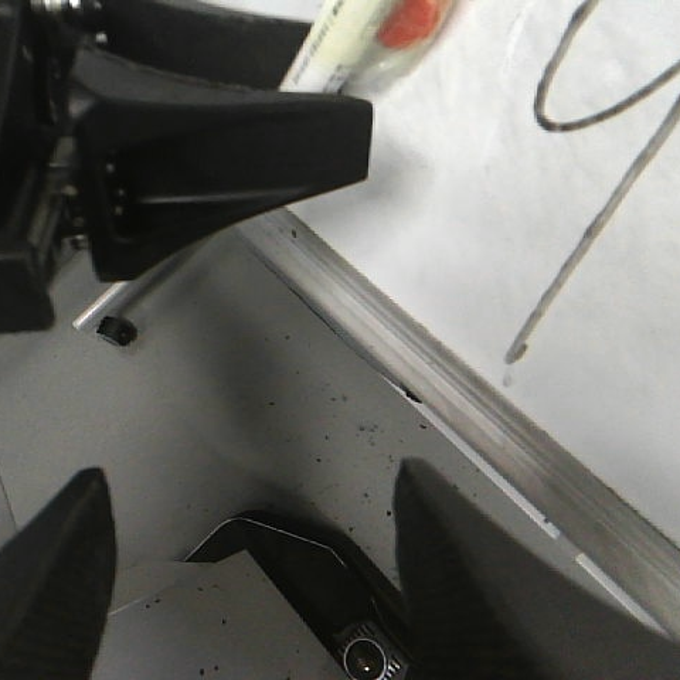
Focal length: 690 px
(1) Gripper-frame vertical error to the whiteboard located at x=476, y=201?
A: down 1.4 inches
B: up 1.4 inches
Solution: B: up 1.4 inches
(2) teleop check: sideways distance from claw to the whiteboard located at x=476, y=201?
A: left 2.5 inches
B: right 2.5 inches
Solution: B: right 2.5 inches
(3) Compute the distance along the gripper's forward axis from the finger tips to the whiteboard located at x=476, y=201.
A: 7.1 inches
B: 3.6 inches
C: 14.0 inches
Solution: B: 3.6 inches
